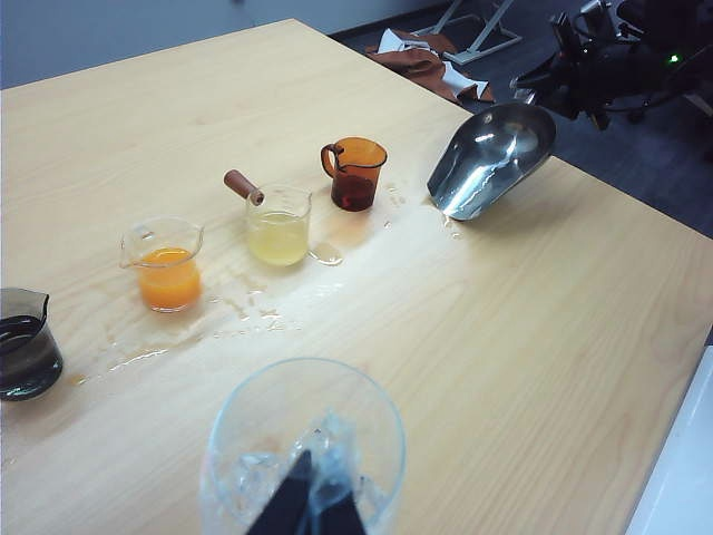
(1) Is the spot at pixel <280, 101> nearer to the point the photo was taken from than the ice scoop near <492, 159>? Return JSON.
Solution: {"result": false}
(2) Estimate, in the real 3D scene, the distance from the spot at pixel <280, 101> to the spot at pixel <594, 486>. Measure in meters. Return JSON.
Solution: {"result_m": 0.597}
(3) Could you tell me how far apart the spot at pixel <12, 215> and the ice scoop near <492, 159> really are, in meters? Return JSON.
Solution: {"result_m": 0.509}
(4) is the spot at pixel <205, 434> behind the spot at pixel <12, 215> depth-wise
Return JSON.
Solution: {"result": false}
